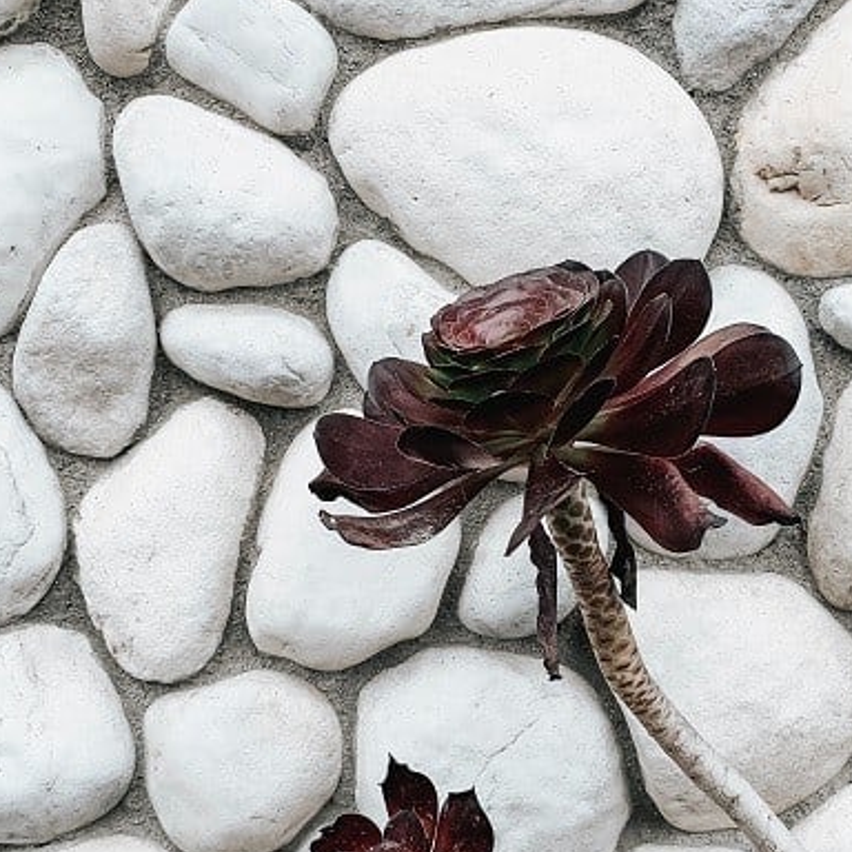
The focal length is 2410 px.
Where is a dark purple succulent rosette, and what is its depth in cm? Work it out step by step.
Position in the image: (564, 416)
Endpoints: (320, 455), (799, 371)
Apparent span = sqrt((799 - 320)^2 + (455 - 371)^2) = 486 px
True span: about 15.1 cm
Depth = focal length * true span / apparent span = 2410 * 15.1 / 486 = 74.9 cm
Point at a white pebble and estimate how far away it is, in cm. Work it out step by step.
Position in the image: (169, 540)
Endpoints: (132, 675), (209, 400)
Apparent span = sqrt((209 - 132)^2 + (675 - 400)^2) = 286 px
True span: about 11.3 cm
Depth = focal length * true span / apparent span = 2410 * 11.3 / 286 = 95.2 cm
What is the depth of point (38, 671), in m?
0.959
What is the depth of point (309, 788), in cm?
96.8
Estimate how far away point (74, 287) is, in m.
0.938
